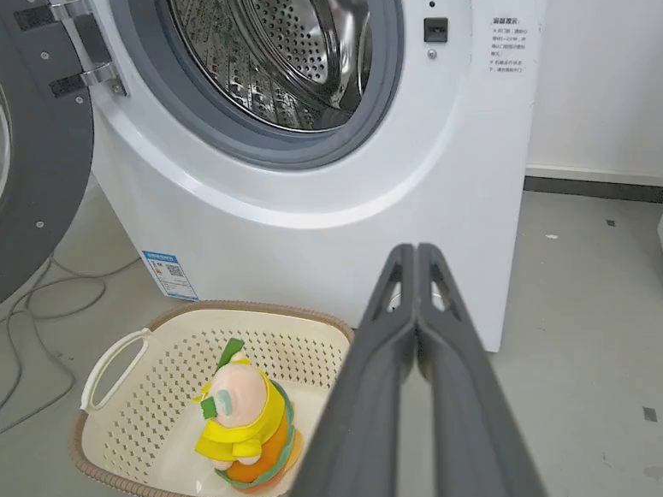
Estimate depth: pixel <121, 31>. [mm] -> 524 mm
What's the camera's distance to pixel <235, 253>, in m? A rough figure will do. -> 0.68 m
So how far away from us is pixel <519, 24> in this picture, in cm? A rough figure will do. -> 33 cm
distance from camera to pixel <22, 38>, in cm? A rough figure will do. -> 48 cm
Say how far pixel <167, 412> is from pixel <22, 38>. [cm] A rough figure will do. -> 48 cm
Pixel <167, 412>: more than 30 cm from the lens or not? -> yes
